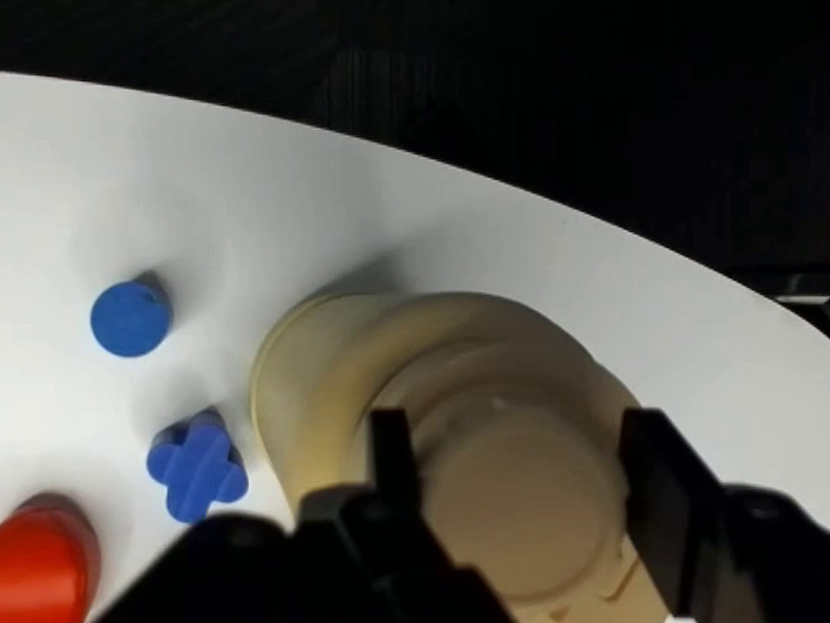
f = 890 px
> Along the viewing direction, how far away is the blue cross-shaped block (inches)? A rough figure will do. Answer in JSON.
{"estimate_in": 15}
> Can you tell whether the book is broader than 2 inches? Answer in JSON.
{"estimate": null}
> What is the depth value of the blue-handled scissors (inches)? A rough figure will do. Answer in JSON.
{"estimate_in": null}
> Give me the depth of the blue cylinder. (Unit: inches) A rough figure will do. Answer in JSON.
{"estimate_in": 14}
